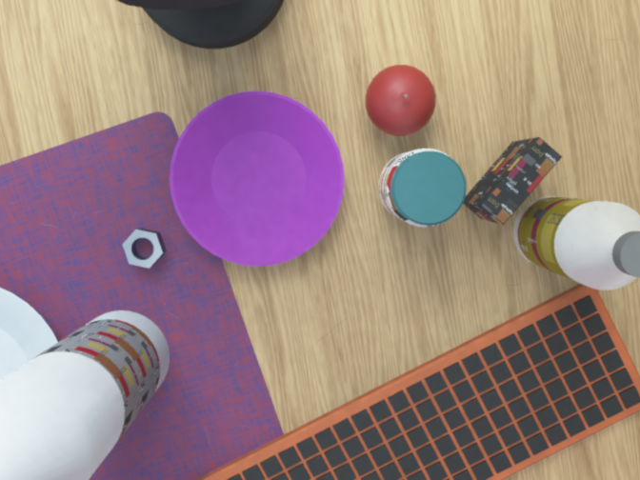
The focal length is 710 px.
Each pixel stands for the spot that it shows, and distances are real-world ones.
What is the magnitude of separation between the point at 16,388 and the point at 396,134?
359 millimetres

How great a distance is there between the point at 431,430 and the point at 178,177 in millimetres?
326

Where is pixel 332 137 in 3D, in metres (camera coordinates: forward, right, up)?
(0.624, 0.011, 0.090)

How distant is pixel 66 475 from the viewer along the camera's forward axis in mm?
419

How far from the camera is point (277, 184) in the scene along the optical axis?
647mm

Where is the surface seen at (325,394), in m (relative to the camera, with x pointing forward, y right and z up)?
(0.669, 0.005, -0.146)

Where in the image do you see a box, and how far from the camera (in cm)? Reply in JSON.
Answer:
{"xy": [511, 179], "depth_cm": 57.0}

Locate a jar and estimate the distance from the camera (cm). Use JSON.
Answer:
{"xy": [423, 187], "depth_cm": 54.8}

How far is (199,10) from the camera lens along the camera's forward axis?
23.72 inches

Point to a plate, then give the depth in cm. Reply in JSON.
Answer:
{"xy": [256, 178], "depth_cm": 64.6}

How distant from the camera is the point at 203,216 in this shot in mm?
640

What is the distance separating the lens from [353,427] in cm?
65.7

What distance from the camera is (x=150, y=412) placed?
0.670m

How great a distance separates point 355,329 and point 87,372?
0.863 feet

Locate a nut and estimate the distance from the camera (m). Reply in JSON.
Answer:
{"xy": [132, 250], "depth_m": 0.643}

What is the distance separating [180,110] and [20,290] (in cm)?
22.5

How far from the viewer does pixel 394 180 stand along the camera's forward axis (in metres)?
0.548

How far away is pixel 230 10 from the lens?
0.603 m
